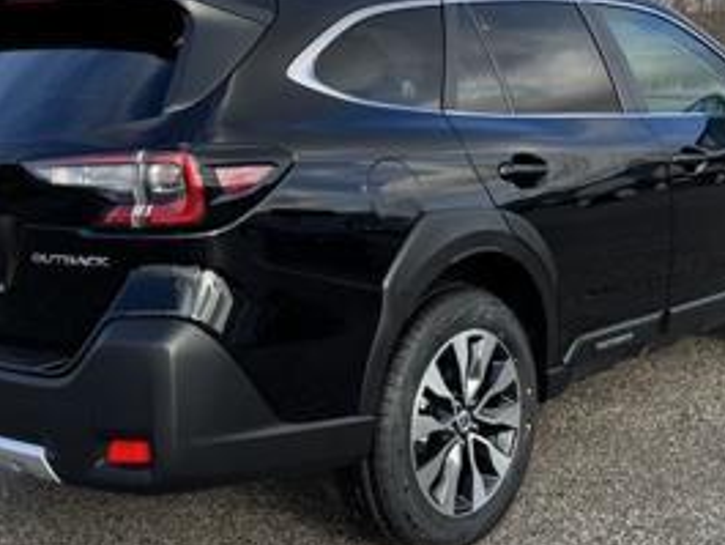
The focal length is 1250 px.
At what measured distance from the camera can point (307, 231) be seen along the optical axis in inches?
128

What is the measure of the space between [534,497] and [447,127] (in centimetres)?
133

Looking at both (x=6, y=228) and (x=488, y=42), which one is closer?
(x=6, y=228)

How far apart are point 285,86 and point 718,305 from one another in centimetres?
242

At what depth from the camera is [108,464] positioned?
313cm

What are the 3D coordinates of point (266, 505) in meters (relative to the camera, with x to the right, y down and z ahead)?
(-0.31, 0.76, 4.19)

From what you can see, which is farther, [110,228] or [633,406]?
[633,406]

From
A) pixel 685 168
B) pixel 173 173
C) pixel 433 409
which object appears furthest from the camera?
pixel 685 168

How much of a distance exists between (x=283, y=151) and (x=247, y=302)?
0.40 meters

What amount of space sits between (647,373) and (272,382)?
2850 mm

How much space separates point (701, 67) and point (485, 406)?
2068 mm

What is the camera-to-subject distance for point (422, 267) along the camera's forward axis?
3.51 m

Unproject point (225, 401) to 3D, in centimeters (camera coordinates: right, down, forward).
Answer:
(-34, 32, 315)

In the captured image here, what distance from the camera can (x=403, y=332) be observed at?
3581 millimetres

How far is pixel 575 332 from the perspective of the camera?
4.23 meters

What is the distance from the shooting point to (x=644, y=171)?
4457 mm

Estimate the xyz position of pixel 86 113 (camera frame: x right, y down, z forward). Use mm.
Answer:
(-721, -416, 3260)

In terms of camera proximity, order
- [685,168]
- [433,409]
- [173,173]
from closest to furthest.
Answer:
1. [173,173]
2. [433,409]
3. [685,168]

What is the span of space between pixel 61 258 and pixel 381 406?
96 centimetres

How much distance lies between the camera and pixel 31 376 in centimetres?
320

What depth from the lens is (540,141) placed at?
4033 millimetres

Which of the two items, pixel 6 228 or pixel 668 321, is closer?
pixel 6 228

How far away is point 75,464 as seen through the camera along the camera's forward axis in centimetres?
316
